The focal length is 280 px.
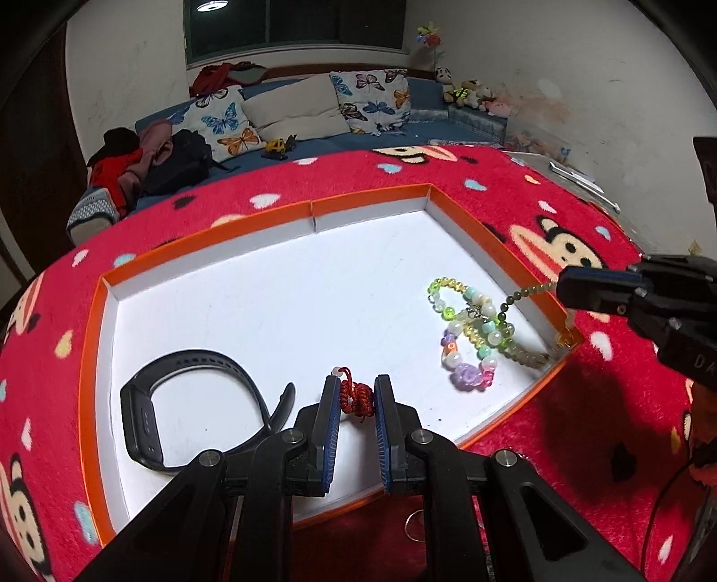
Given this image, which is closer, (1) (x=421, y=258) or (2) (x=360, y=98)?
(1) (x=421, y=258)

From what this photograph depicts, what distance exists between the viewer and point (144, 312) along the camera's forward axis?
0.611ft

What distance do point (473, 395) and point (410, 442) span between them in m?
0.108

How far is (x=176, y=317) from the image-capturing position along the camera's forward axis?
186 millimetres

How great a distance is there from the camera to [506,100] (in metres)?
1.653

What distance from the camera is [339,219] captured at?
25.5cm

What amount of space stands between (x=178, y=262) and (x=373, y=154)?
34.5cm

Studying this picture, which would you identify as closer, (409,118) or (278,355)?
(278,355)

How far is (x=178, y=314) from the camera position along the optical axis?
0.188 meters

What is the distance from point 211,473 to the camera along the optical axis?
58mm

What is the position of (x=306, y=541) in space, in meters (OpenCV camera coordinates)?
(-0.028, 0.124, 0.107)

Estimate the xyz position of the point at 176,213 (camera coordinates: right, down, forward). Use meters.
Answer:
(-0.238, -0.126, 0.287)

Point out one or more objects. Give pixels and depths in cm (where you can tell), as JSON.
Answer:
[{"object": "shallow orange-rimmed tray", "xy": [368, 199], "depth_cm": 25.3}, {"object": "red knotted cord bracelet", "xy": [356, 401]}, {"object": "black fitness band", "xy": [148, 403]}, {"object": "colourful bead bracelet", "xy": [466, 336]}, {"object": "small metal ring", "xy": [415, 528]}]

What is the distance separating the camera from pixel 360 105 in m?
1.617

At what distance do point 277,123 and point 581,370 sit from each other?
6.385 feet

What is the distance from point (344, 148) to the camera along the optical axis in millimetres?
1442

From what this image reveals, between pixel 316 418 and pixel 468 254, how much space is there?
0.221m

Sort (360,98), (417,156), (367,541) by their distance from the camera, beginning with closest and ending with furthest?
(367,541) < (417,156) < (360,98)
